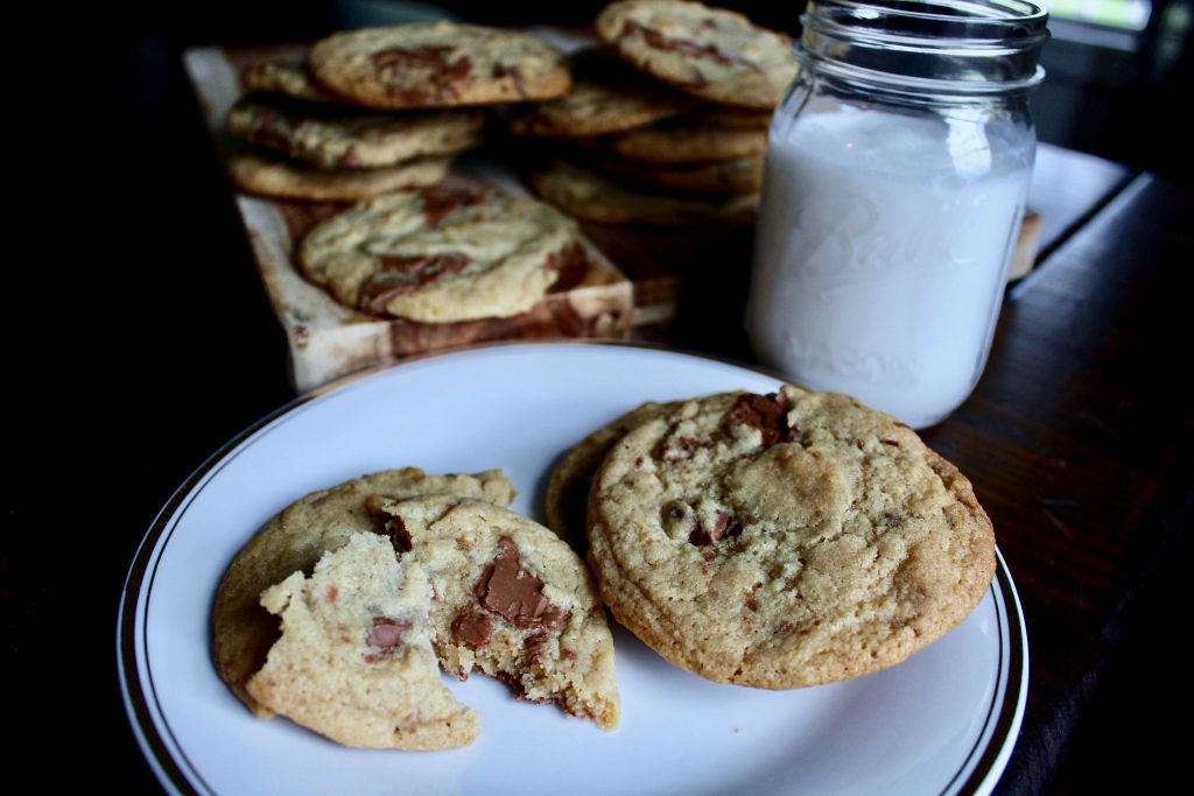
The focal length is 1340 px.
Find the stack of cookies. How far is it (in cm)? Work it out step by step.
Location: (381, 108)
Edge pixels: (233, 159), (560, 54)
Size in the image = √((560 − 233)² + (159 − 54)²) = 343 px
Real size ≈ 12.2 cm
Depth = focal length × real size ÷ size in the image = 1340 × 12.2 ÷ 343 = 47.7 cm
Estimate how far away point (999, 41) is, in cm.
34.3
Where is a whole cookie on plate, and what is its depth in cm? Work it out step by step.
Location: (786, 540)
Edge pixels: (589, 521), (994, 554)
Size in the image = √((994 − 589)² + (554 − 521)²) = 406 px
Real size ≈ 9.4 cm
Depth = focal length × real size ÷ size in the image = 1340 × 9.4 ÷ 406 = 31.0 cm
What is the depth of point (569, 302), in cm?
42.1
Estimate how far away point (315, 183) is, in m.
0.473
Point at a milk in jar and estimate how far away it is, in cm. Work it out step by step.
Location: (886, 254)
Edge pixels: (855, 395), (917, 118)
Size in the image = √((917 − 855)² + (395 − 118)²) = 284 px
Real size ≈ 7.9 cm
Depth = focal length × real size ÷ size in the image = 1340 × 7.9 ÷ 284 = 37.3 cm
